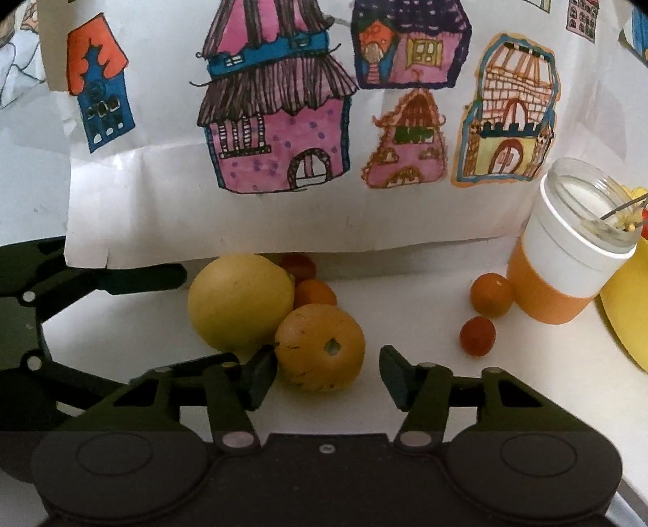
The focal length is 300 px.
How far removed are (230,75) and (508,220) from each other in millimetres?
211

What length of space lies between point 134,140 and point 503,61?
0.21m

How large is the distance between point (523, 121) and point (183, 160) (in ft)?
0.67

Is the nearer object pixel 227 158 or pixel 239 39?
pixel 239 39

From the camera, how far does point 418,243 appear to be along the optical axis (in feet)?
0.66

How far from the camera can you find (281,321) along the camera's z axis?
0.16 m

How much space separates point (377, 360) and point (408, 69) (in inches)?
6.39

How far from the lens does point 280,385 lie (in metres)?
0.17

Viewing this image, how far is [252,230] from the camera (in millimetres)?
177

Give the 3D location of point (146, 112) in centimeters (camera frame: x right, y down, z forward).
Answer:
(-9.6, -8.9, 12.2)

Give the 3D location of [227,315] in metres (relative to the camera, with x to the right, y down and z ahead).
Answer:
(-0.051, 0.018, 0.150)

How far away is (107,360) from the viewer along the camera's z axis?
166 mm

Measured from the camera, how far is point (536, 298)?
183mm

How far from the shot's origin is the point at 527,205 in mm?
191

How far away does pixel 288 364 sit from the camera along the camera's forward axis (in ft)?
0.48

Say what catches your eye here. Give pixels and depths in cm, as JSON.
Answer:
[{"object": "yellow lemon", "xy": [241, 301], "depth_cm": 15.0}, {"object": "orange", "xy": [320, 348], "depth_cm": 14.5}]

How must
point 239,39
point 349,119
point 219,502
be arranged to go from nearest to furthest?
1. point 219,502
2. point 239,39
3. point 349,119

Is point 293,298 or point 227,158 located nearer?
point 227,158
